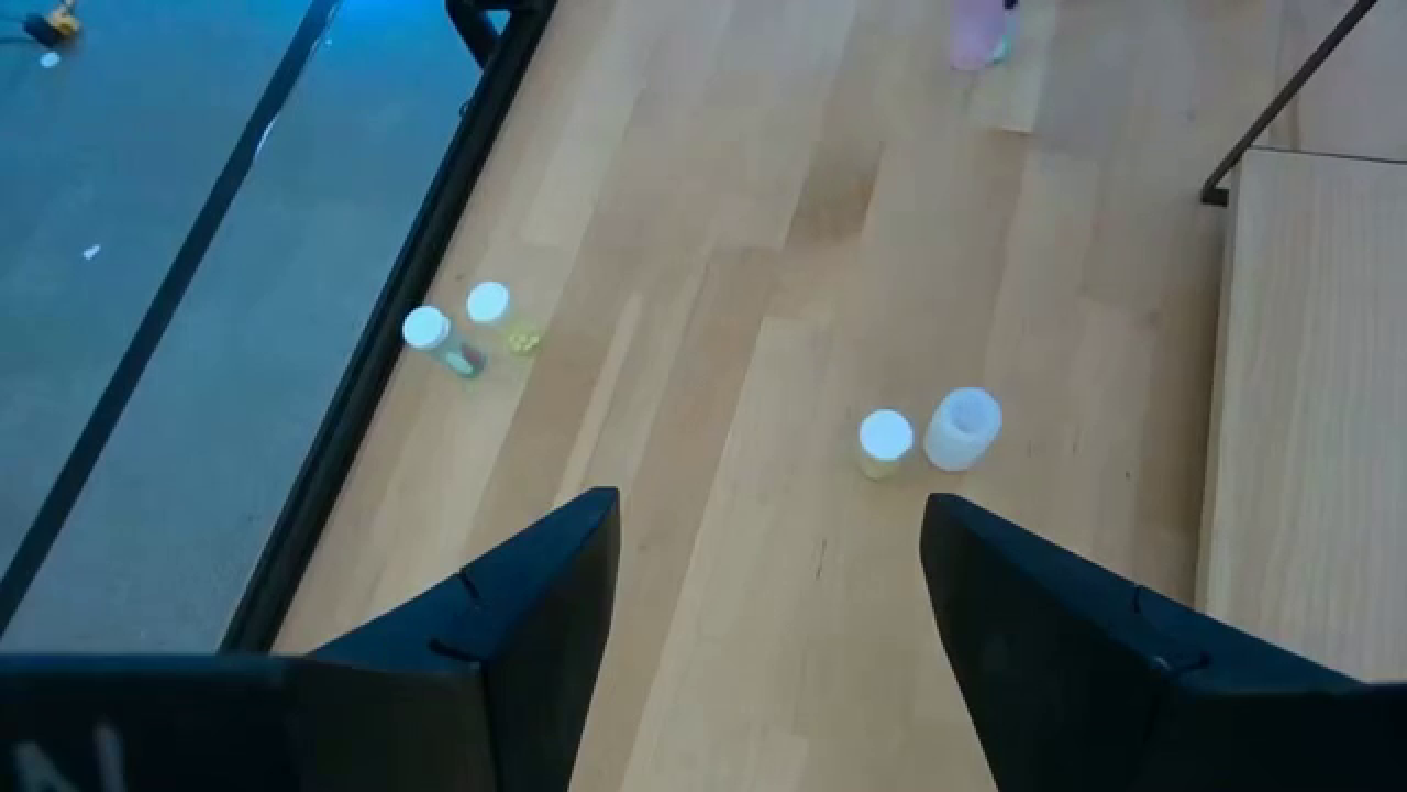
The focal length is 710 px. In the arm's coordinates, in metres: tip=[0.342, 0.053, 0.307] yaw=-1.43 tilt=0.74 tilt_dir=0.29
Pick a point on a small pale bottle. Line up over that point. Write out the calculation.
Small pale bottle: at (427, 328)
Spot straight below the gripper: (805, 643)
Gap right in the image ≈ -0.219 m
Gap up in the image ≈ 0.180 m
Image right, in the arm's axes = (cos(yaw), sin(yaw)) = (cos(-1.43), sin(-1.43)) = (0.140, -0.990)
Image up, in the arm's axes = (-sin(yaw), cos(yaw)) = (0.990, 0.140)
Move = gap right · image right + gap up · image up = -0.219 · (0.140, -0.990) + 0.180 · (0.990, 0.140) = (0.148, 0.242) m
Goal = tip + move = (0.342, 0.053) + (0.148, 0.242) = (0.490, 0.295) m
Distance to move = √(0.148² + 0.242²) = 0.284 m
Lined up already (within 0.02 m)? 0.284 ≥ 0.02, so no
